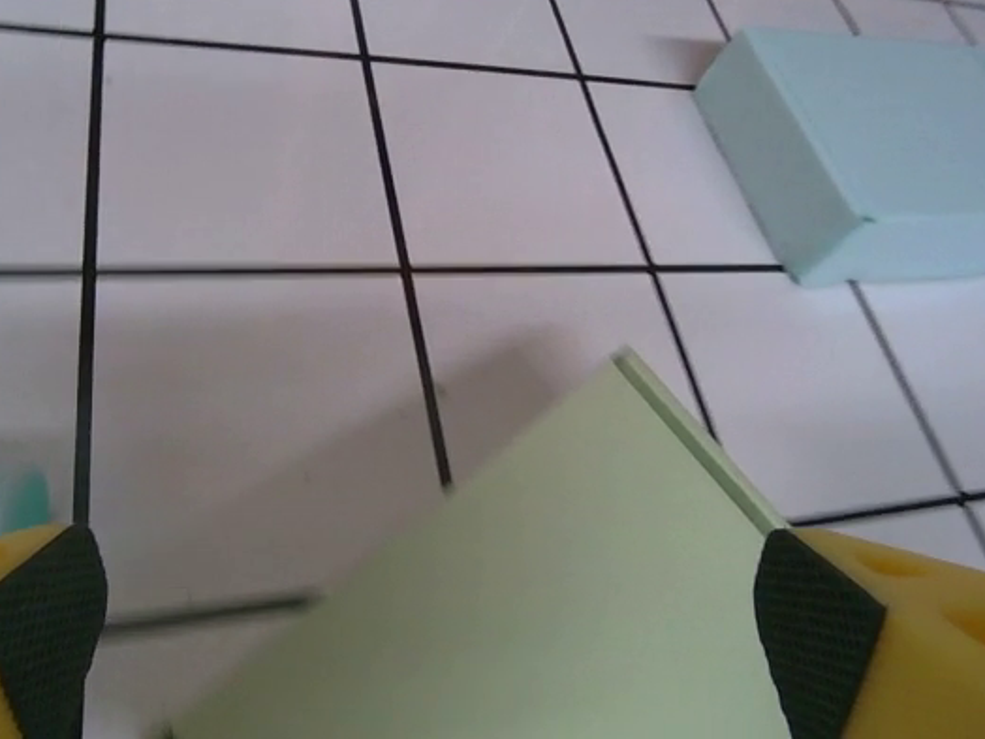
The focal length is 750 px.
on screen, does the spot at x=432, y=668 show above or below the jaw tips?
below

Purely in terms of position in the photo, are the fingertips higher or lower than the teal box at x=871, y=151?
lower

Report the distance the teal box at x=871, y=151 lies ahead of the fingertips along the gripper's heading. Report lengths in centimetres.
22

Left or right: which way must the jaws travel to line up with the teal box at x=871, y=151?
right

